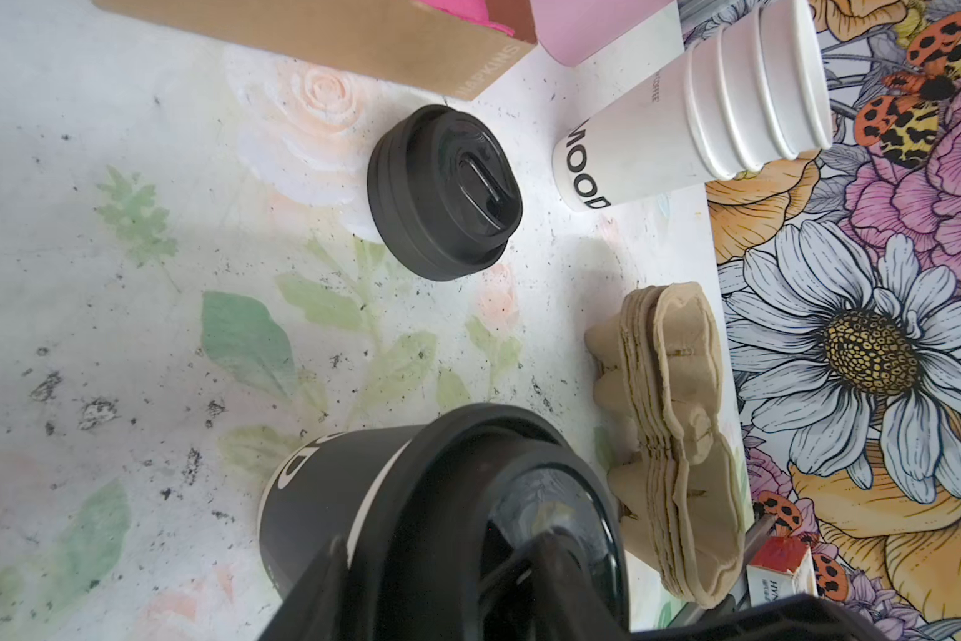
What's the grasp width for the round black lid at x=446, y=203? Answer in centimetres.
8.6 centimetres
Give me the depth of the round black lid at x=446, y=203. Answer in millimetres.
208 millimetres
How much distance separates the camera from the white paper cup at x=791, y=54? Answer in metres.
0.222 metres
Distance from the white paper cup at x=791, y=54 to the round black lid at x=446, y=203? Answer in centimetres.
20.0 centimetres
